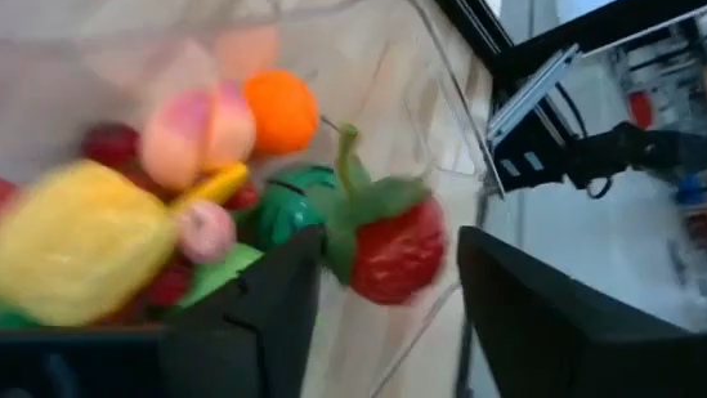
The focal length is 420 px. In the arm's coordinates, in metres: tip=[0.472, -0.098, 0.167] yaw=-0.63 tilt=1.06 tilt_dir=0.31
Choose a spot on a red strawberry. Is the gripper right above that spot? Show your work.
Red strawberry: pixel (399, 247)
Going straight down, the gripper lands at: (390, 243)
Gap right in the image ≈ -0.004 m
Gap up in the image ≈ -0.004 m
Image right, in the arm's axes = (cos(yaw), sin(yaw)) = (cos(-0.63), sin(-0.63)) = (0.808, -0.589)
Image up, in the arm's axes = (-sin(yaw), cos(yaw)) = (0.589, 0.808)
Move = gap right × image right + gap up × image up = -0.004 × (0.808, -0.589) + (-0.004) × (0.589, 0.808) = (-0.006, -0.001) m
Target = tip + move = (0.472, -0.098) + (-0.006, -0.001) = (0.466, -0.099) m
Length of the move = √((-0.006)² + (-0.001)²) = 0.006 m
Lined up (within 0.02 m)? 0.006 < 0.02, so yes
